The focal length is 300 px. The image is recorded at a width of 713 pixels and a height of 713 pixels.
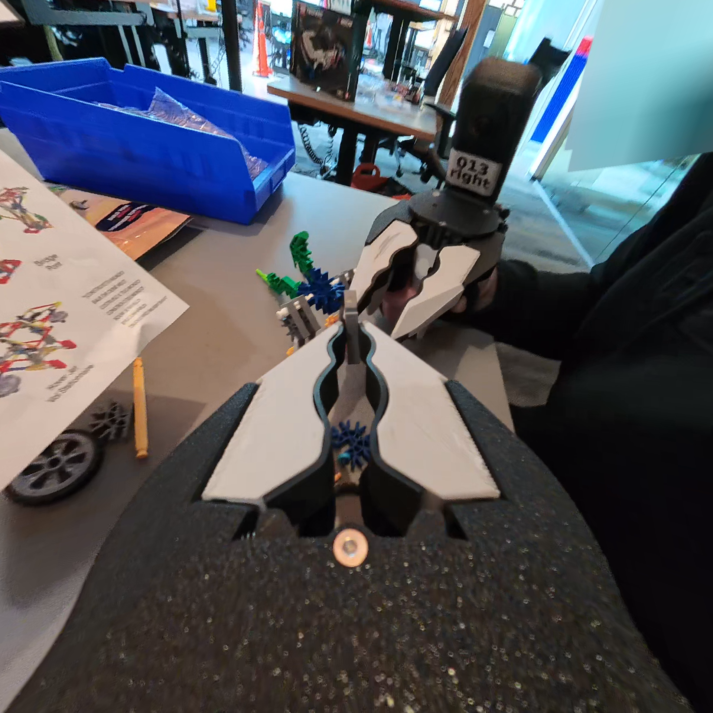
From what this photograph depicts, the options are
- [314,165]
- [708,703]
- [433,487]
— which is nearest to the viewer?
[433,487]

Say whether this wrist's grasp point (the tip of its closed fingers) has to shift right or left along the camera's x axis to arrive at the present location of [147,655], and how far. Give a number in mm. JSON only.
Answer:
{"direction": "left", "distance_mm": 28}

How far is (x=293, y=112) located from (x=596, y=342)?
5.615 feet

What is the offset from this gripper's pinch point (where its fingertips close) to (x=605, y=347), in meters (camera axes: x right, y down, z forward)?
(0.221, 0.007, 0.113)

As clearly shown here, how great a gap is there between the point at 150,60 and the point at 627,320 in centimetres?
375.0

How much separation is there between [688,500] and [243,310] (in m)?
0.363

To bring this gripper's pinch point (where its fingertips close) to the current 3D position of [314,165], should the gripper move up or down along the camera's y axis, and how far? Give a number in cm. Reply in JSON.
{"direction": "up", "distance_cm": 160.6}

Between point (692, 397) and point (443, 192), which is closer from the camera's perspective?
point (692, 397)

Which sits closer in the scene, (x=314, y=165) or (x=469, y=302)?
(x=469, y=302)

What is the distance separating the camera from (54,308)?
13.4 centimetres

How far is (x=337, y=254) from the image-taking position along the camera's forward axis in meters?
0.408

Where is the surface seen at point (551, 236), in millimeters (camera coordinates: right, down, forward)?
(1743, -1075, 2678)

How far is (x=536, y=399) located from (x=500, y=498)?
1.471 metres

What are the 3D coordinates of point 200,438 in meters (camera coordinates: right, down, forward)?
(-0.040, 0.021, 0.076)

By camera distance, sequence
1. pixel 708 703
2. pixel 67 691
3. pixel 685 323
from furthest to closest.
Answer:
pixel 685 323, pixel 708 703, pixel 67 691

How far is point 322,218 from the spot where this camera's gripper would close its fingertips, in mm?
377

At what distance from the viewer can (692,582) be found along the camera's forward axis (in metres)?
0.171

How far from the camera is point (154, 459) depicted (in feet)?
0.655

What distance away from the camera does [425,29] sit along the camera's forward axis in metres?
3.870

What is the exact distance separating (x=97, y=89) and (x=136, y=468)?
0.580 m

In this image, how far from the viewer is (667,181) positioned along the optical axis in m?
3.260

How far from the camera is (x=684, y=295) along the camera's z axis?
0.217 metres

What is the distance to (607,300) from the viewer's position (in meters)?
0.275

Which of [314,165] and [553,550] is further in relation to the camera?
[314,165]

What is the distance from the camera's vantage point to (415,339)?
32.6 centimetres

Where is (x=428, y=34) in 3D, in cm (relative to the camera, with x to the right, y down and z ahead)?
(96.8, -431.3, 401.0)

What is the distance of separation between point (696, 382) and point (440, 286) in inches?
6.94
